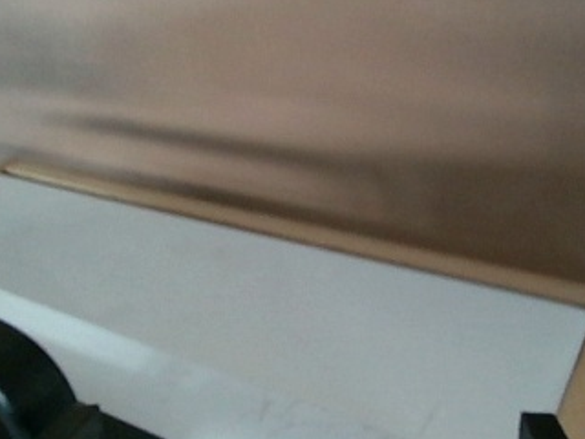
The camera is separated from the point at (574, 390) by 8.7 inches.
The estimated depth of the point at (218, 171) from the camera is 12.7 inches.
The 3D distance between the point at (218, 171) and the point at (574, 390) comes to 7.0 inches.
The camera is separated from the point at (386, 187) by 10.8 inches.
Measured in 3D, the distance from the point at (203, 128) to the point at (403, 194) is 3.8 inches.
